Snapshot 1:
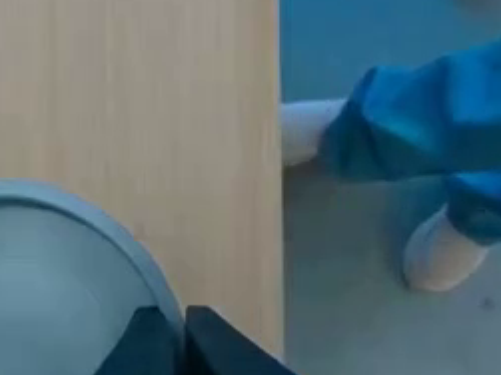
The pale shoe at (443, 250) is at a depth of 1185 millimetres.
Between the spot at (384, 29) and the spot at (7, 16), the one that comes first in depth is the spot at (7, 16).
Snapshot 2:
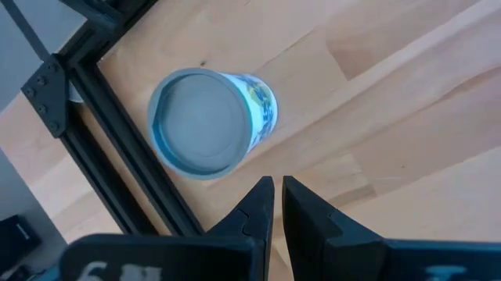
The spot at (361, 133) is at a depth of 200 millimetres.
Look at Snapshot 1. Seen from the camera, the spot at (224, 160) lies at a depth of 203 millimetres.
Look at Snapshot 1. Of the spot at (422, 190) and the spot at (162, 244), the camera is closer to the spot at (162, 244).
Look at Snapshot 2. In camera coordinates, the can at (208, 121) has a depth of 148 millimetres.
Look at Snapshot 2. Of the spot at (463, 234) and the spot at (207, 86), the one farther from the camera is the spot at (463, 234).
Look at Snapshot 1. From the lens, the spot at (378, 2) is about 1328 millimetres away.
